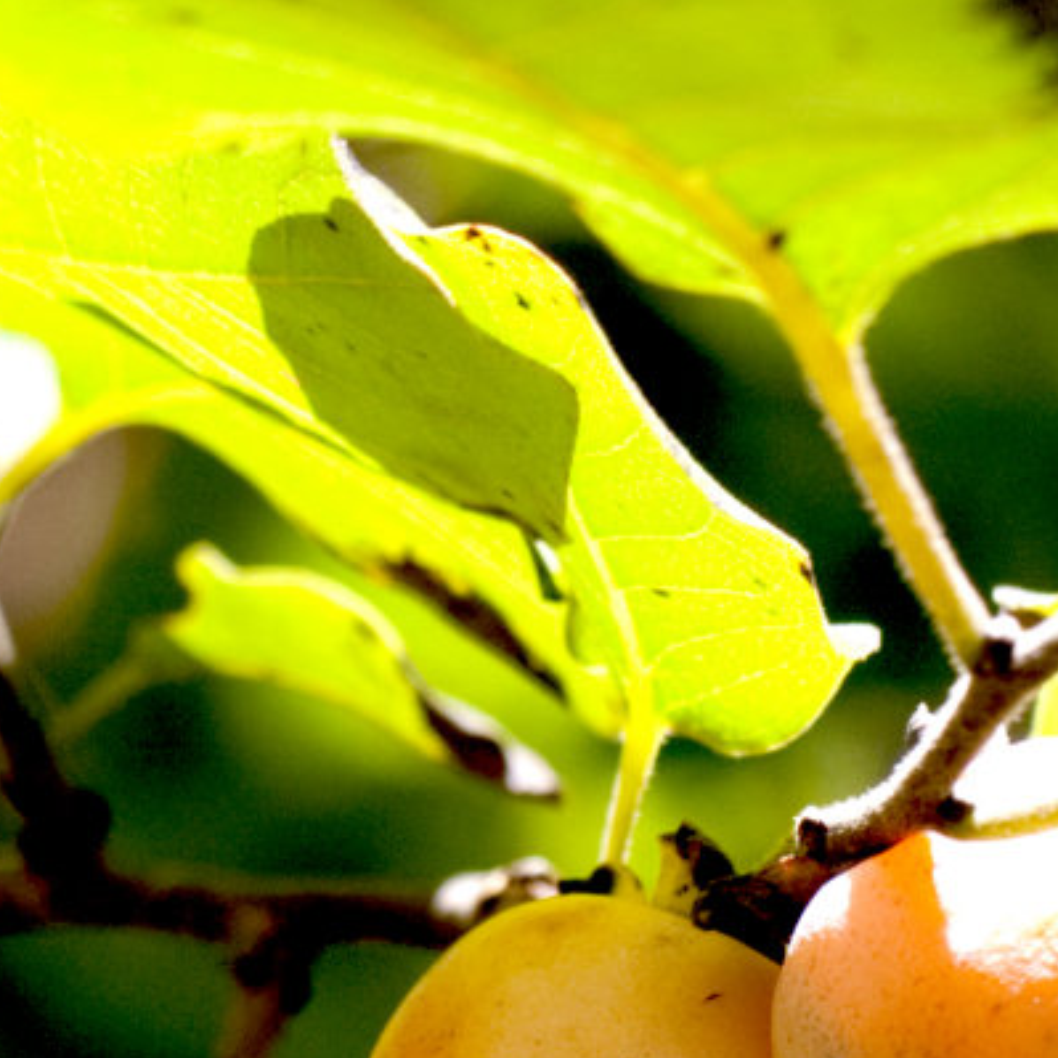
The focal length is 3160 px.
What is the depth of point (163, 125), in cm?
18.6
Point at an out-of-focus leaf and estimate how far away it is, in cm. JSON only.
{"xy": [465, 6], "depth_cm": 17.3}
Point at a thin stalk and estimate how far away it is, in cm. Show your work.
Position in the image: (876, 460)
Opposite edges: (764, 247), (977, 650)
Size in pixels = sqrt((977 - 764)^2 + (650 - 247)^2) = 456 px
Real size: about 2.7 cm
Distance from the camera = focal length * real size / size in pixels = 3160 * 2.7 / 456 = 18.7 cm
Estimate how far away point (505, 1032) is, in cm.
19.9
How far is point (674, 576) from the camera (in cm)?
21.3
